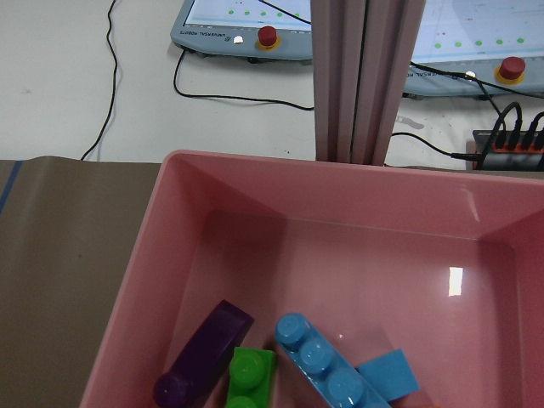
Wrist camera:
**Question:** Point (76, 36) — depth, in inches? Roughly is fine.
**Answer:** about 29 in

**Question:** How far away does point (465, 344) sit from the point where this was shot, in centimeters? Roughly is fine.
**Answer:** about 33 cm

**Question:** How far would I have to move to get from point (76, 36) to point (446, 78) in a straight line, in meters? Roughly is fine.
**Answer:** about 0.65 m

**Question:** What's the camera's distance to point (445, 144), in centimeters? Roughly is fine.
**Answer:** about 54 cm

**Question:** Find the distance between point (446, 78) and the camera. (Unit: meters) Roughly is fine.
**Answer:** about 0.54 m

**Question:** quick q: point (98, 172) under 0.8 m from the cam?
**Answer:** yes

